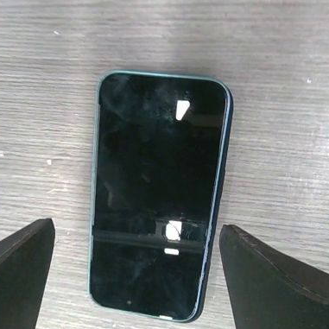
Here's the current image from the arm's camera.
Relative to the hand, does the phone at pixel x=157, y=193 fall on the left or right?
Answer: Right
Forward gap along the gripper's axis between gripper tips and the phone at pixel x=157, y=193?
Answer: 4.2 cm
